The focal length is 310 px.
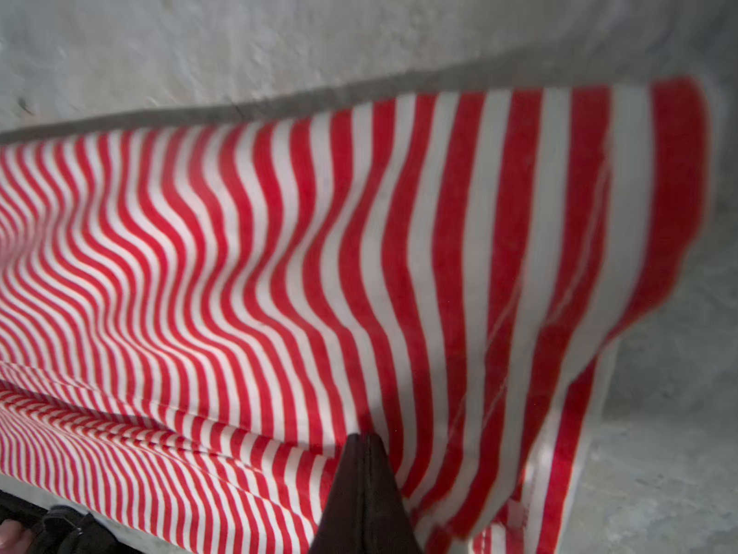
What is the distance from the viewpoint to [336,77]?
0.07m

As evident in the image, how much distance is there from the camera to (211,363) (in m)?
0.11

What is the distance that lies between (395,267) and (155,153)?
0.246 feet

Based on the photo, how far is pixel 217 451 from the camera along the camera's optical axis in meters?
0.13

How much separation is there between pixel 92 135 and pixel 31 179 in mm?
31

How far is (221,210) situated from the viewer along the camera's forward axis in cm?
8.6

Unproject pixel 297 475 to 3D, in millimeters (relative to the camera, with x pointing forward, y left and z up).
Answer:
(119, 28, -71)

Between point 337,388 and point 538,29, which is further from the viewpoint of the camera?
point 337,388

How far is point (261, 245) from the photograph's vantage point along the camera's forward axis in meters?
0.09

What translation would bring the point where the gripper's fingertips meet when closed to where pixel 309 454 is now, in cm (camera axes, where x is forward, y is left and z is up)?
(2.3, 1.9, -1.4)

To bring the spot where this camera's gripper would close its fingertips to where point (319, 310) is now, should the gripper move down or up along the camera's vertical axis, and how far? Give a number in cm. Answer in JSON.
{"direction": "up", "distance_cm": 4.0}

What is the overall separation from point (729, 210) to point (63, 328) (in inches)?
8.24

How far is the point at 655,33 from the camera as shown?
0.187 feet

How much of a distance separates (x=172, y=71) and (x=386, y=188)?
0.220 feet

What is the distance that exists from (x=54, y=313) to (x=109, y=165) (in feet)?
0.24

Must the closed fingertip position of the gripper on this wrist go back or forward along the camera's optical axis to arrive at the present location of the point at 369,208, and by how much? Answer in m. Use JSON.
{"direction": "back", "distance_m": 0.017}

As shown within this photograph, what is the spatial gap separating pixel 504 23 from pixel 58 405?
0.24 metres

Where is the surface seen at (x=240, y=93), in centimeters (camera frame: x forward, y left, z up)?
(8.0, 3.4, 4.5)

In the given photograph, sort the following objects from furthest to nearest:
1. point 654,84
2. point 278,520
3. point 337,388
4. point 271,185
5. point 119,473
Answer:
point 119,473 > point 278,520 > point 337,388 > point 271,185 > point 654,84

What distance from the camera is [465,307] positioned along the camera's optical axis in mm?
82

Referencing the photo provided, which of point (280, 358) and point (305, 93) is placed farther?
point (280, 358)

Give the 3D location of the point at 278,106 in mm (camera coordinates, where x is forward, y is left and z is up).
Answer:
(79, 23, 41)

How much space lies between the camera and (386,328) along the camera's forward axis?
90 millimetres

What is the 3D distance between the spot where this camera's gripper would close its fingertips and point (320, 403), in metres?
0.02

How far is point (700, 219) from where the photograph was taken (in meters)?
0.06

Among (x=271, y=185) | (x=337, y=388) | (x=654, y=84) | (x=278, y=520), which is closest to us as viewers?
(x=654, y=84)

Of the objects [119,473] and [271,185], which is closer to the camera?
[271,185]
